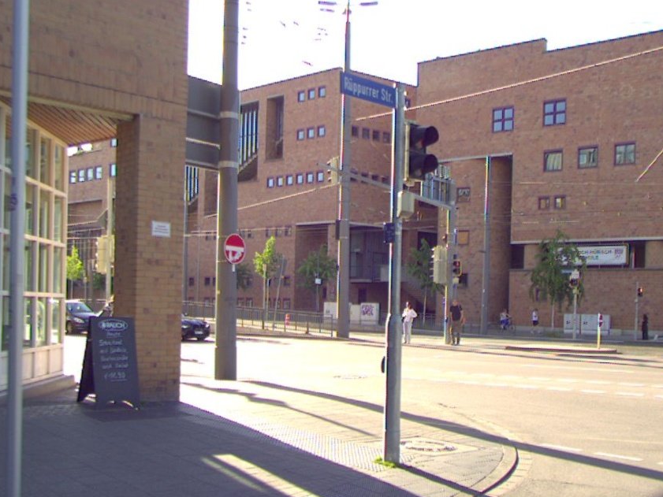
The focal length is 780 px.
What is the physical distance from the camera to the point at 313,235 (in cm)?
7168

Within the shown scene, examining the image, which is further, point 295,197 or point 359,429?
point 295,197

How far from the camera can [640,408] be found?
1228 cm

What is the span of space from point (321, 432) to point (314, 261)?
55.9 meters

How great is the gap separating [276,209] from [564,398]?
59.1 meters

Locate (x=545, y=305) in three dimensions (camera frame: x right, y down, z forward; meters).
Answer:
(15.76, 4.16, 58.48)

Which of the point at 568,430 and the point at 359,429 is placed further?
the point at 568,430

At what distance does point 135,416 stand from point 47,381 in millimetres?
2892

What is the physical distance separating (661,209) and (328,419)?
50062mm

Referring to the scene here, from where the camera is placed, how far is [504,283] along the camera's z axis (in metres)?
62.8

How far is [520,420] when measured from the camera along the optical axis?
35.6 ft

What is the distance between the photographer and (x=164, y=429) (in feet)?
27.4

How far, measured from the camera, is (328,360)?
72.0ft

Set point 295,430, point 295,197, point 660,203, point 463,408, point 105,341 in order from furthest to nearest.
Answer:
point 295,197, point 660,203, point 463,408, point 105,341, point 295,430

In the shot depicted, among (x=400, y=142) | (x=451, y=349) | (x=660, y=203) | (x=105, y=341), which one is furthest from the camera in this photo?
(x=660, y=203)

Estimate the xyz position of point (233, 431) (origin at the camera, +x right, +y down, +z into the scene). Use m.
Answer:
(-1.08, 1.94, 8.46)

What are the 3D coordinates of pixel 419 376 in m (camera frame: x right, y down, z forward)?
(1.97, 2.76, 17.46)

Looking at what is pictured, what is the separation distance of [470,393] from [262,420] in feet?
19.6

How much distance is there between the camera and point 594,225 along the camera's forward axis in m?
57.7

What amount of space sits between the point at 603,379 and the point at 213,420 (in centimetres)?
1061

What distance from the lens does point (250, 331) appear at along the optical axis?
36852mm

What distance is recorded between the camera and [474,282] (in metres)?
62.2

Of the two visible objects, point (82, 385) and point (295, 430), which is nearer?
point (295, 430)
